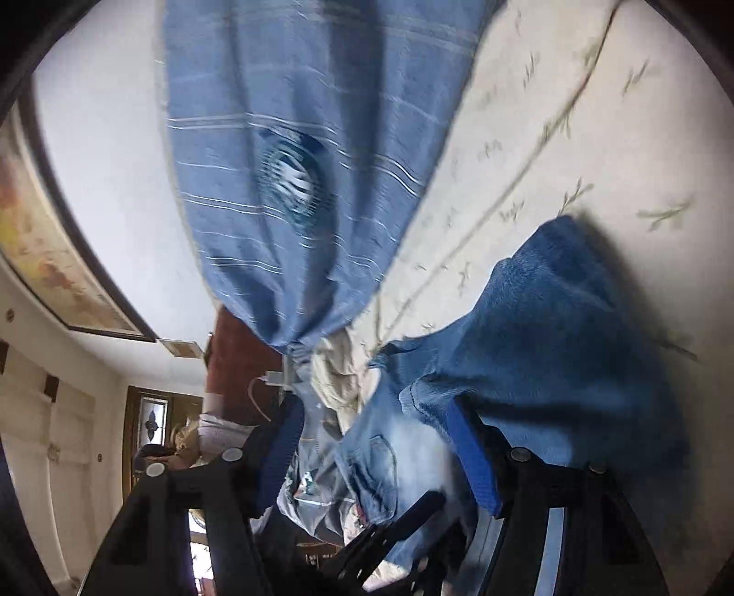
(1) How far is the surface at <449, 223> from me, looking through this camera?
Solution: ~21.6 cm
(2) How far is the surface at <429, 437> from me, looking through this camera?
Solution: ~21.5 cm
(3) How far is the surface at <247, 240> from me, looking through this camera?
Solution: ~47.4 cm
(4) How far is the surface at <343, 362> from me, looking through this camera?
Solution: ~53.9 cm
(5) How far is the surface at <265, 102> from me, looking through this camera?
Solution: ~24.0 cm
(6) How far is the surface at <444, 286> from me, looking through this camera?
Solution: ~23.4 cm
